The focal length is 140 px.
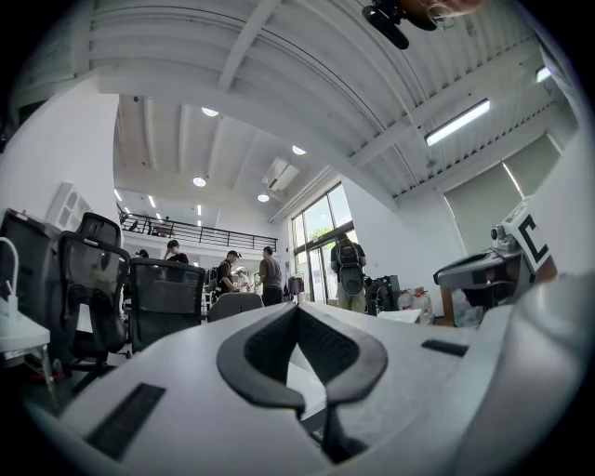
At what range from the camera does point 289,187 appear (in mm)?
6710

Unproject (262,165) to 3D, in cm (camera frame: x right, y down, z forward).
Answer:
(-142.4, -293.6, 544.6)

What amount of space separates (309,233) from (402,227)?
154.73 inches

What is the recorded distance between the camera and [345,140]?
171.7 cm

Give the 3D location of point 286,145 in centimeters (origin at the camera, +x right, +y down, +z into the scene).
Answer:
(-36.3, -333.2, 469.9)

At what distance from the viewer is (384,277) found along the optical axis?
2495mm

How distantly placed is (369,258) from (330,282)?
1.888 meters

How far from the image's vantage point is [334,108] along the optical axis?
4.198 feet

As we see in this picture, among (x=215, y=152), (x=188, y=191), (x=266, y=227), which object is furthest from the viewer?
(x=266, y=227)

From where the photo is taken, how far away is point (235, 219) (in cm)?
649.0

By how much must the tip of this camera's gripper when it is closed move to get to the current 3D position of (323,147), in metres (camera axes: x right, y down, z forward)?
(0.337, -1.157, 1.473)

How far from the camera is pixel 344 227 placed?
4.758 m

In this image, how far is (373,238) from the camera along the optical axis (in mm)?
3607

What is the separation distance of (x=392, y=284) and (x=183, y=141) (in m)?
7.559

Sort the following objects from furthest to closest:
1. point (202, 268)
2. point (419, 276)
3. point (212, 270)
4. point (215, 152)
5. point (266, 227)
point (266, 227)
point (215, 152)
point (419, 276)
point (212, 270)
point (202, 268)

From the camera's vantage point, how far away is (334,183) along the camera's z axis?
5.397m

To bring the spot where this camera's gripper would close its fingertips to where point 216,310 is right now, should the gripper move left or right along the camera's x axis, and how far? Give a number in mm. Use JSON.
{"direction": "left", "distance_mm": 571}

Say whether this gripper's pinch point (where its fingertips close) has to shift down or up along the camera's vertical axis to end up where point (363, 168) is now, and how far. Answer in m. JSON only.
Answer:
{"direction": "up", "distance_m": 1.175}

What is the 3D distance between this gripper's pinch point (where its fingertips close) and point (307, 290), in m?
6.192

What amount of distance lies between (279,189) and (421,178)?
5.377 m

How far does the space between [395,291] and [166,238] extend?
7308mm

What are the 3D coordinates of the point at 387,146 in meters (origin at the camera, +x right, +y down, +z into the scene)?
(1.264, -1.236, 1.564)

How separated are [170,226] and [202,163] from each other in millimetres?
2932

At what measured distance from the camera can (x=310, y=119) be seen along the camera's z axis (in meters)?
1.415

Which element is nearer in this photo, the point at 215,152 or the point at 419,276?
the point at 419,276

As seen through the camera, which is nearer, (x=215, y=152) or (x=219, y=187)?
(x=215, y=152)

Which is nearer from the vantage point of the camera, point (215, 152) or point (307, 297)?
point (215, 152)
